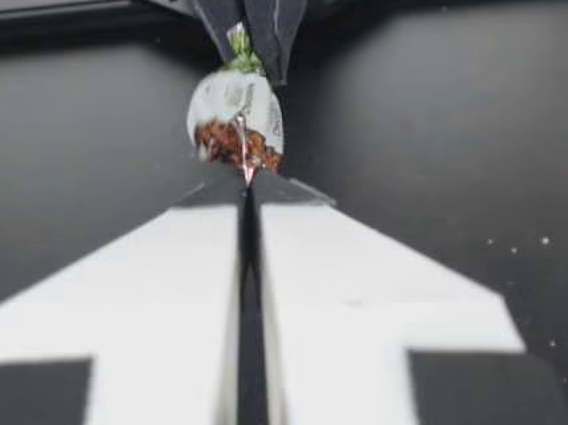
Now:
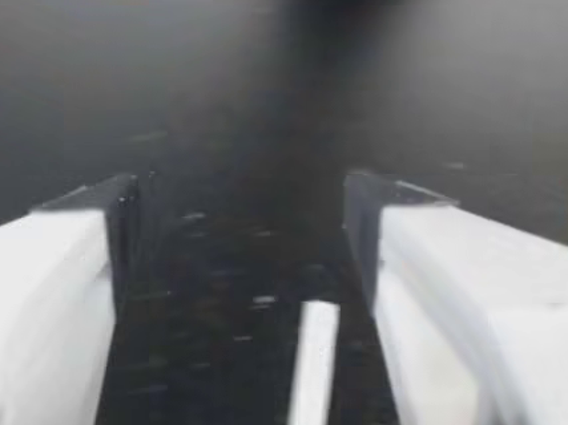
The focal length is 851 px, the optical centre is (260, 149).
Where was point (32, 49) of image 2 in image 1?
[7, 258]
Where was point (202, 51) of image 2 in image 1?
[145, 210]
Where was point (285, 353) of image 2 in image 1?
out of view
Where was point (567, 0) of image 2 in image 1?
[442, 57]
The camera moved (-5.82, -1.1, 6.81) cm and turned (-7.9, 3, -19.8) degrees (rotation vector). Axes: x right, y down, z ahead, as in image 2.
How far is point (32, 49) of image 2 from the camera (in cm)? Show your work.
In image 1: (7, 258)
Lens distortion: small
Corrected for the turn = (7, 258) rotated by (7.9, -3, 19.8) degrees = (-43, 42)
Shift in x = -43 - 32 = -75 px
Pixels from centre = -43 - 260 = -303 px
Depth = (focal length · move right - pixels from centre · move ahead) / shift = (851 · (-5.82) - (-303) · 6.81) / (-75) = (-4952.82 - (-2063.43)) / (-75) = -2889.39 / (-75) = 38.5 cm
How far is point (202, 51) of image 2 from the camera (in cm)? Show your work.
In image 1: (145, 210)
Lens distortion: small
Corrected for the turn = (145, 210) rotated by (7.9, -3, 19.8) degrees = (106, 44)
Shift in x = 106 - 202 = -96 px
Pixels from centre = 106 - 260 = -154 px
Depth = (focal length · move right - pixels from centre · move ahead) / shift = (851 · (-5.82) - (-154) · 6.81) / (-96) = (-4952.82 - (-1048.74)) / (-96) = -3904.08 / (-96) = 40.7 cm
